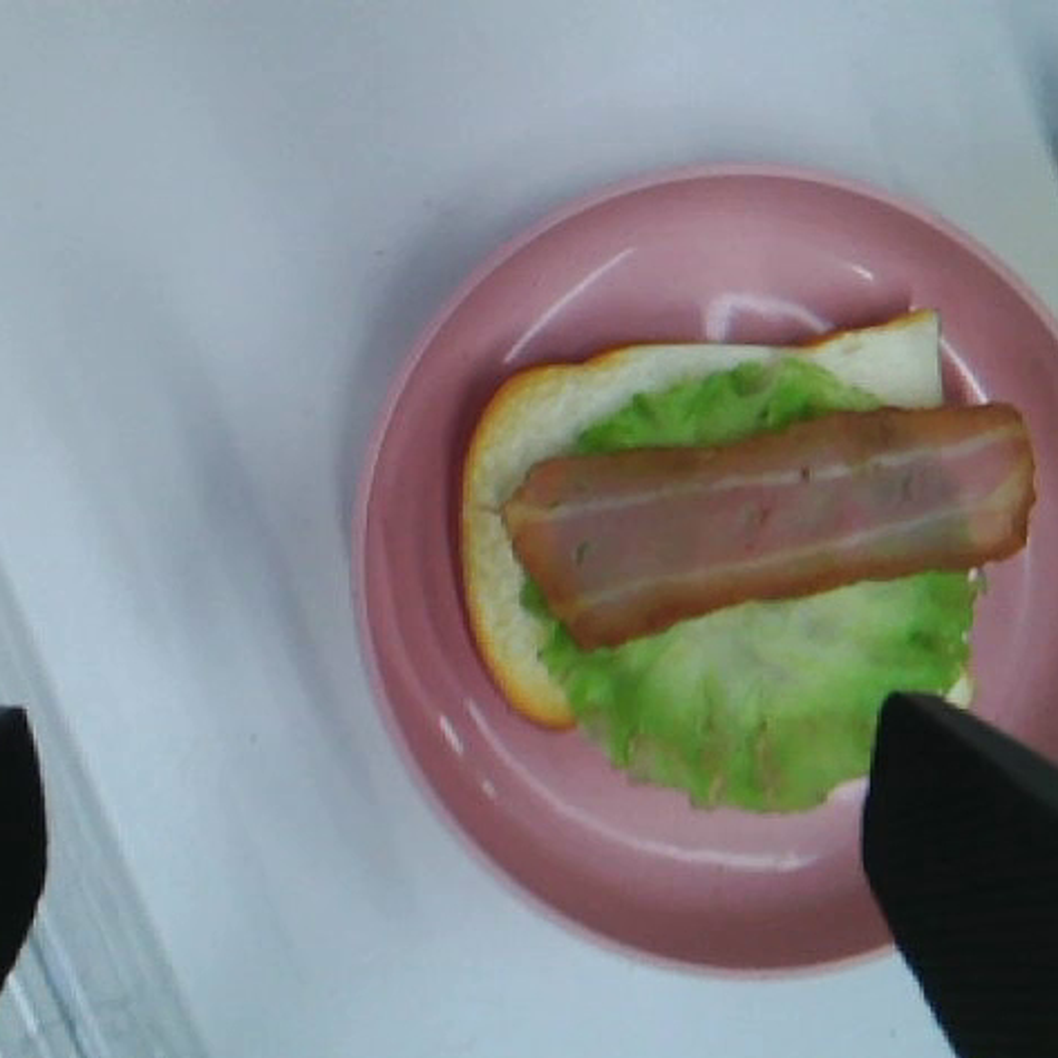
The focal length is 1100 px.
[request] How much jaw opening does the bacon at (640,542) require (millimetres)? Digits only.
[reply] 41
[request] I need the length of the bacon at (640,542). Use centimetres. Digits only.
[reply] 13.2
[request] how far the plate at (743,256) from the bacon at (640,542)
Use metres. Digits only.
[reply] 0.088
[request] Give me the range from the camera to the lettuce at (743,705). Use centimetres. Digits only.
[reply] 28.0
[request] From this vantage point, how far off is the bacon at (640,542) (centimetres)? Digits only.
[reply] 27.1
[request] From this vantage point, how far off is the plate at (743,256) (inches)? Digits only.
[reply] 11.8
